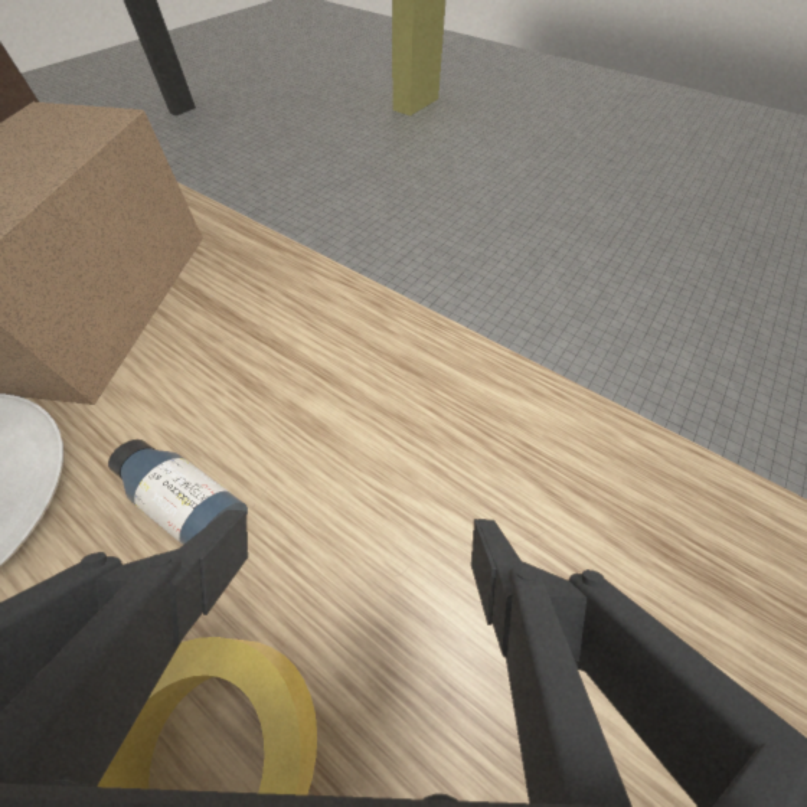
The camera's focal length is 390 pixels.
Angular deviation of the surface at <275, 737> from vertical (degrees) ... 90°
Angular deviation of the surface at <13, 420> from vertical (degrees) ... 78°
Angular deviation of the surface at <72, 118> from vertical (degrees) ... 90°
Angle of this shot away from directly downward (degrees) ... 33°
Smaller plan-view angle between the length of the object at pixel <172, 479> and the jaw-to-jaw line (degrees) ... 31°
